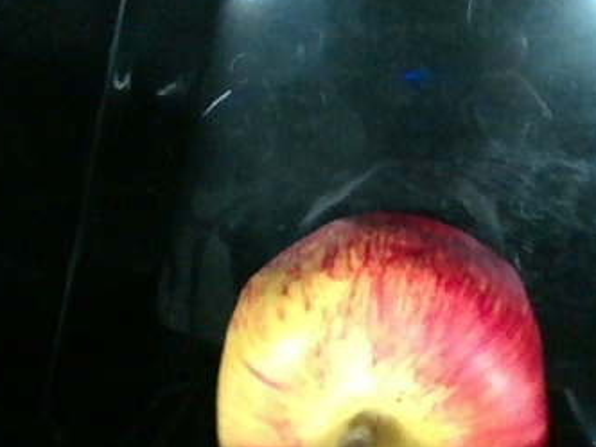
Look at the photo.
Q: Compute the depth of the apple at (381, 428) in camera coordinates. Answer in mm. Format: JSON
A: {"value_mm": 117}
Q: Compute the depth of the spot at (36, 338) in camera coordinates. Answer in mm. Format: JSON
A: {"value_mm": 207}
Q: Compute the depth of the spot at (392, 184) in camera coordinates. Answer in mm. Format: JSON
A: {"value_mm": 178}
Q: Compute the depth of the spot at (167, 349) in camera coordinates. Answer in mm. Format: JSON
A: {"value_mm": 200}
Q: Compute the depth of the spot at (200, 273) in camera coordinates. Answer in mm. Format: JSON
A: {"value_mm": 193}
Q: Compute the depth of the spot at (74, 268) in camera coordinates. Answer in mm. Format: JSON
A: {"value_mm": 200}
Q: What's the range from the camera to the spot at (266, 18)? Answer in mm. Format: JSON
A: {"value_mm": 174}
